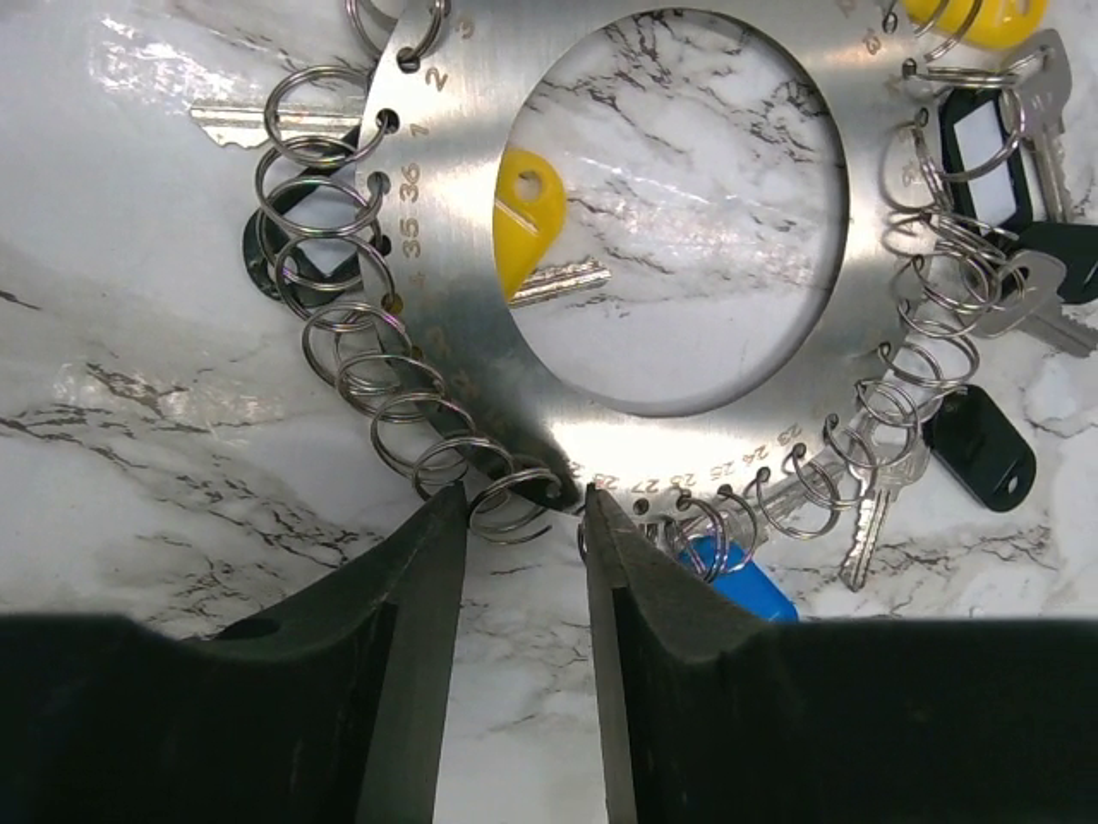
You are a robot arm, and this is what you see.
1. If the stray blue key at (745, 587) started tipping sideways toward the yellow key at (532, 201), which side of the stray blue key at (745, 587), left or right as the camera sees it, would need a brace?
left
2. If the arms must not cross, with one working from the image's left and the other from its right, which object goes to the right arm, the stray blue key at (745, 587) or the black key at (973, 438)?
the black key
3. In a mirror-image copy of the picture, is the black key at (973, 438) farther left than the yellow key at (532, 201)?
yes
